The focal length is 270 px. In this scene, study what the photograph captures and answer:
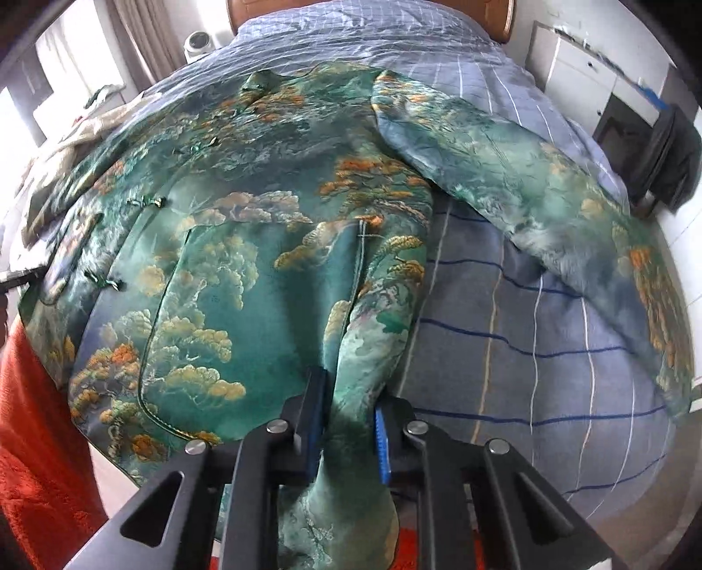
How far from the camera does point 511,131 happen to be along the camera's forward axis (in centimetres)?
20.7

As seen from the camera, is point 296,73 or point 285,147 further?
point 296,73

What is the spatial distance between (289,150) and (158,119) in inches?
14.70

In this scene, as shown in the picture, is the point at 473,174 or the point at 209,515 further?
the point at 473,174

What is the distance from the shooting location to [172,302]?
149 mm

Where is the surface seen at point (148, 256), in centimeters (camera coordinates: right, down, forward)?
(-16.0, -3.8, 17.3)

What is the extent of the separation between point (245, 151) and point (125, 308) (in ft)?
0.599

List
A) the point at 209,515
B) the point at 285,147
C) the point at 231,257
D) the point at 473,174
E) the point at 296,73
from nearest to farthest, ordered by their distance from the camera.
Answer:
the point at 209,515 → the point at 231,257 → the point at 473,174 → the point at 285,147 → the point at 296,73

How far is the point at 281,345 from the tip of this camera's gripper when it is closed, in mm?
37

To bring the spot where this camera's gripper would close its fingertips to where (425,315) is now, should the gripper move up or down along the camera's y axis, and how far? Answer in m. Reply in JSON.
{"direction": "up", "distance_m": 0.029}

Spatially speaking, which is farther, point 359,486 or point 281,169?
point 281,169

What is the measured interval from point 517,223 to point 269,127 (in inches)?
10.44

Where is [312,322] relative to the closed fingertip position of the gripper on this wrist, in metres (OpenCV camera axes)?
(-0.018, -0.027, 0.005)

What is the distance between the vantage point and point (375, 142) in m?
0.209

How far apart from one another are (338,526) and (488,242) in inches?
7.83

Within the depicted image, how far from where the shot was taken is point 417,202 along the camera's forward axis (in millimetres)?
177

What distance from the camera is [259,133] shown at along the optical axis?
0.787 feet

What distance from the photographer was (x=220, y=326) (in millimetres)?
140

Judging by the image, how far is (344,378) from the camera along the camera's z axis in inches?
4.51

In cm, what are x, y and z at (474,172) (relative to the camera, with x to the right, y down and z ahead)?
(10.5, -10.8, 18.5)

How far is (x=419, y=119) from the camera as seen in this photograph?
0.231 m

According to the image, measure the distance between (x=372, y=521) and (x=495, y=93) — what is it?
0.577m

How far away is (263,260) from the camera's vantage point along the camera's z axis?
0.154m

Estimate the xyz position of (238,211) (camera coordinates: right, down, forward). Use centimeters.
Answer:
(-7.8, -6.7, 17.6)

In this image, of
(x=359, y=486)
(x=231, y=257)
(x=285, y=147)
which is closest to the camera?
(x=359, y=486)

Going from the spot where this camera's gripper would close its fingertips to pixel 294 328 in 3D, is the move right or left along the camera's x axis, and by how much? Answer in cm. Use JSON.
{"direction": "left", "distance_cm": 2.8}

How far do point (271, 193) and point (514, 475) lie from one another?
0.209m
